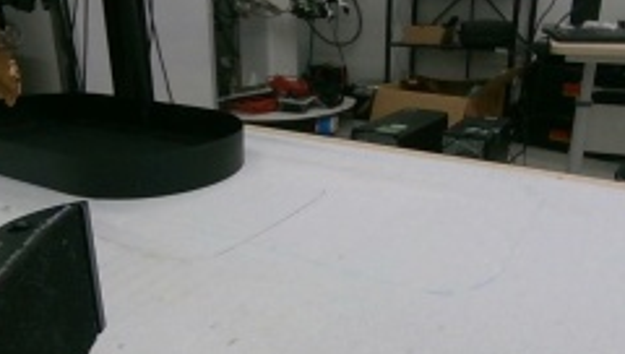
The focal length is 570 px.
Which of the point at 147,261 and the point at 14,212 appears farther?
the point at 14,212

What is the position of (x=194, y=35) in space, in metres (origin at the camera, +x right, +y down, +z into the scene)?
(-0.468, -0.558, 2.247)

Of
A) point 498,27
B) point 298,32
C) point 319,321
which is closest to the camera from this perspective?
point 319,321

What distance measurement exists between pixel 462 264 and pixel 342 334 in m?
0.088

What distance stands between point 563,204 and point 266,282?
20.6 cm

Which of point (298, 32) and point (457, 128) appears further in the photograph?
point (298, 32)

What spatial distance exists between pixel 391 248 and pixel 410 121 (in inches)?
63.03

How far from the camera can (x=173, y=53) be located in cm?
220.7

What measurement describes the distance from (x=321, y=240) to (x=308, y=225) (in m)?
0.024

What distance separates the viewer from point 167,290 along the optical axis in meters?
0.264

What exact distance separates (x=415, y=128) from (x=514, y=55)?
135.1 cm

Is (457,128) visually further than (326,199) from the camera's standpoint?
Yes

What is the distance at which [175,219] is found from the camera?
345mm

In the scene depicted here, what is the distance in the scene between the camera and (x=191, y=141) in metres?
0.508

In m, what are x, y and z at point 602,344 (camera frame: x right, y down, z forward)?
(0.115, 0.066, 0.221)

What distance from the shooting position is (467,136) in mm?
1737

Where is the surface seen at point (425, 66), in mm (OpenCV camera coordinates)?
(655, -638, 3308)

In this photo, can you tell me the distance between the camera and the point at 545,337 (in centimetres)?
22.6

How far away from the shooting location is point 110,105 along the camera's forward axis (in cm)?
56.7

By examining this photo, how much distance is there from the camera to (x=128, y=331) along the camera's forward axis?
232 millimetres

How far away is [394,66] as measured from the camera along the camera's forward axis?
3389mm

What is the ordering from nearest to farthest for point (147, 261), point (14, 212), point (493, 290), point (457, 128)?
point (493, 290), point (147, 261), point (14, 212), point (457, 128)

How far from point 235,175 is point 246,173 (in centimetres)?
1.1
